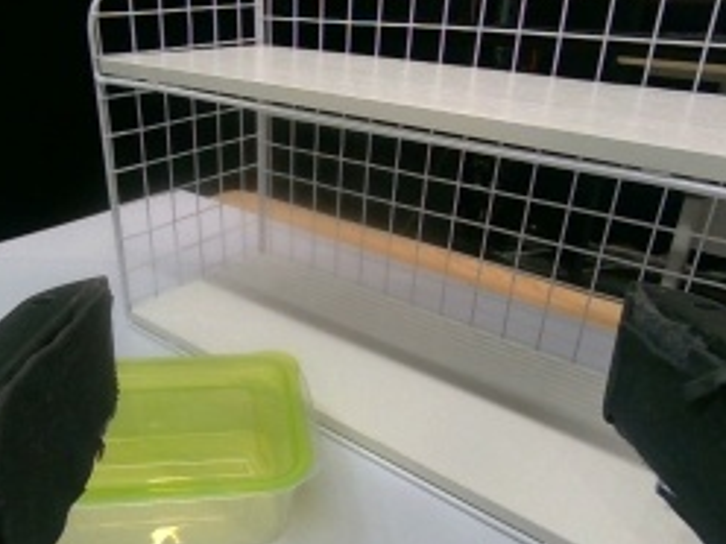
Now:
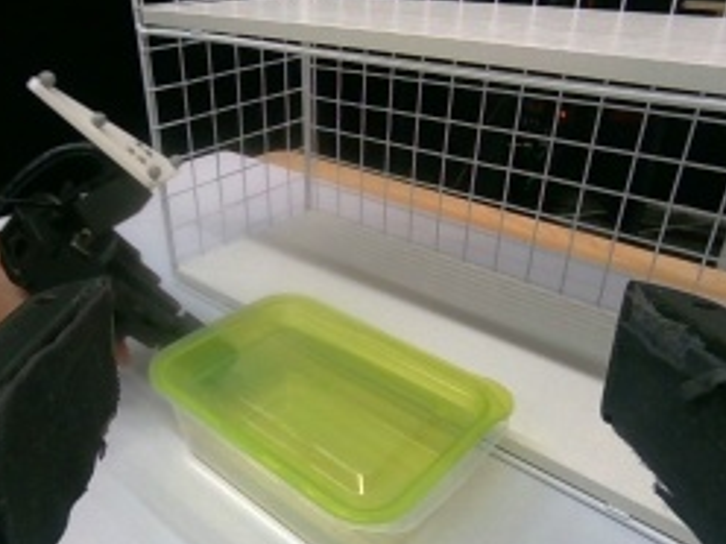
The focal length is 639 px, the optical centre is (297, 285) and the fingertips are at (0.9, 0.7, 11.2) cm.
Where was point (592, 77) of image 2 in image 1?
[526, 145]
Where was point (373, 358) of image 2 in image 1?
[323, 402]
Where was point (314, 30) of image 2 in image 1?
[269, 89]
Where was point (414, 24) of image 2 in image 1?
[363, 86]
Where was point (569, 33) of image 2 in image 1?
[505, 100]
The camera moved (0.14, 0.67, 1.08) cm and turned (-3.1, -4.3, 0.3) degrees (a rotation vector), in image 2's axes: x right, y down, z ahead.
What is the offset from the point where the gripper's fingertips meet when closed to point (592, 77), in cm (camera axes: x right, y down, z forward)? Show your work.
In image 1: (526, 145)
Lens distortion: small
Corrected for the turn = (526, 145) rotated by (3.1, 4.3, -0.3) degrees = (584, 102)
Shift in y = 102 − 77 = 25 px
Pixels from centre = 102 − 285 = -183 px
Depth = (focal length × move down − pixels from centre × move ahead) / shift = (639 × 0.67 − (-183) × 1.08) / 25 = (428.13 − (-197.64)) / 25 = 625.77 / 25 = 25.0 cm
Right of the camera ≈ 11.7 cm
Down from the camera ≈ -8.2 cm
Offset = (right, down, depth) − fingertips = (11.7, -8.2, 25.0) − (0.9, 0.7, 11.2) = (10.8, -8.9, 13.8) cm
Is that point where the fingertips would close? no
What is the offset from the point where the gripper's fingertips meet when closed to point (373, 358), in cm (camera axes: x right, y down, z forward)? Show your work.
In image 1: (323, 402)
Lens distortion: small
Corrected for the turn = (323, 402) rotated by (3.1, 4.3, -0.3) degrees = (371, 367)
Shift in y = 367 − 358 = 9 px, too small to triangulate
Estimated depth ≈ 34.1 cm
Right of the camera = (x − centre x) × depth / focal length = (373 − 297) × 34.1 / 639 = 4.1 cm
Down from the camera = (y − centre y) × depth / focal length = (358 − 285) × 34.1 / 639 = 3.9 cm
Offset = (right, down, depth) − fingertips = (4.1, 3.9, 34.1) − (0.9, 0.7, 11.2) = (3.2, 3.2, 22.9) cm
Is that point where the fingertips would close? no
